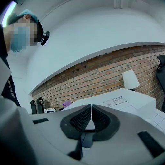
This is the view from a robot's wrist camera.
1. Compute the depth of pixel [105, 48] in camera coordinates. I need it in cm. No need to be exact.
41cm
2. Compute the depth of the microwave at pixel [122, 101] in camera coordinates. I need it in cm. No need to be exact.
14cm
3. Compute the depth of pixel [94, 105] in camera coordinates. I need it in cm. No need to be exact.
10cm
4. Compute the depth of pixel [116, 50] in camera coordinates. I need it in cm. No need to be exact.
47cm
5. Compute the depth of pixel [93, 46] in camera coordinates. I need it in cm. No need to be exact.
46cm
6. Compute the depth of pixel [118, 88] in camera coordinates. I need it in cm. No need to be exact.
48cm
